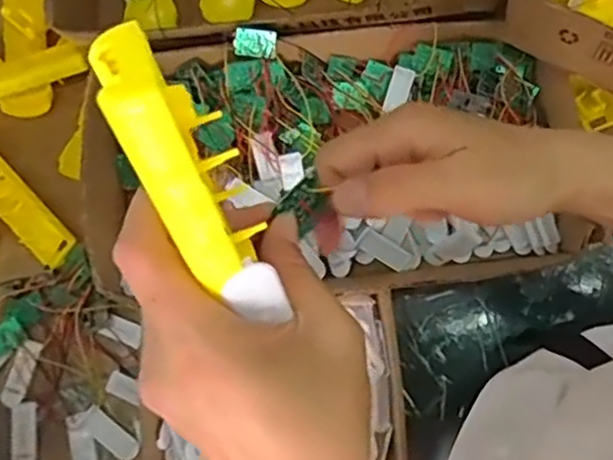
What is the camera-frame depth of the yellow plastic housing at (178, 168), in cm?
21.8
